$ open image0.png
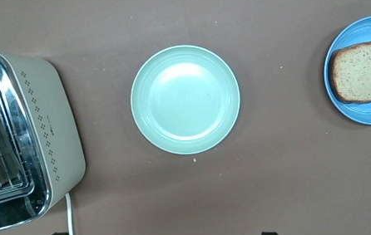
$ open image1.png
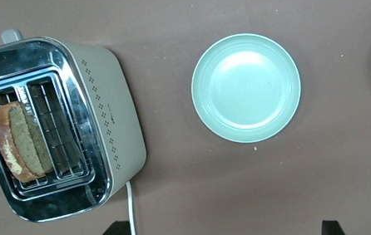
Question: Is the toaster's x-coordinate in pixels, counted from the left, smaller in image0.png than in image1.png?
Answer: yes

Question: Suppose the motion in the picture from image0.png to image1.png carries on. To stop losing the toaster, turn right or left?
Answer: right

